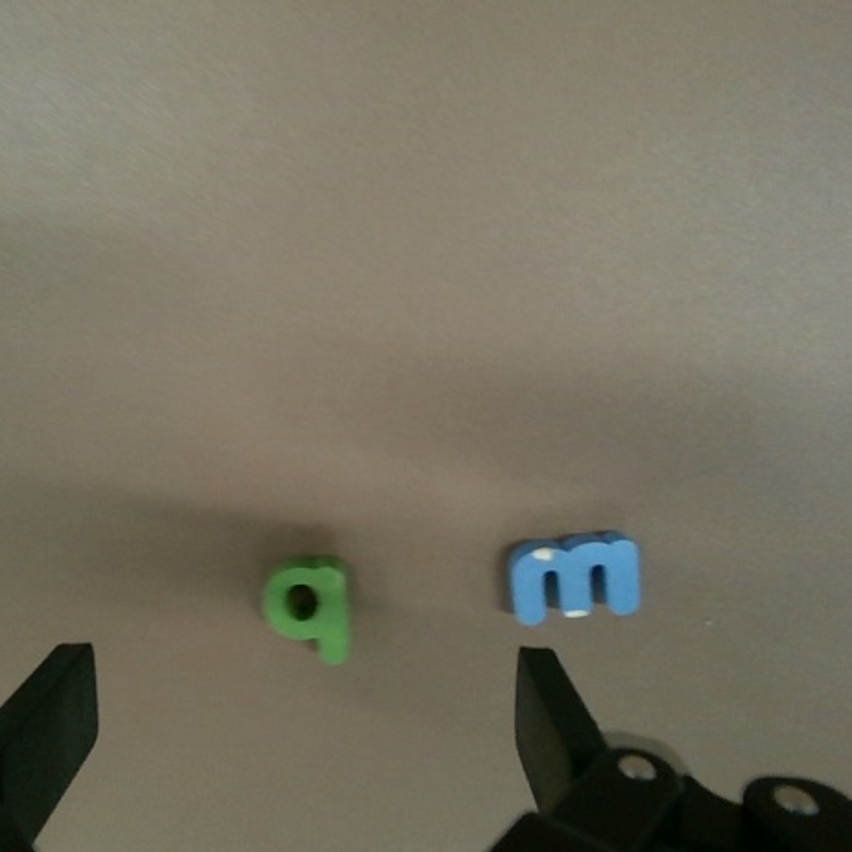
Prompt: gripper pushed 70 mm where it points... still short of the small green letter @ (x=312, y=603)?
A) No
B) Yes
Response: A) No

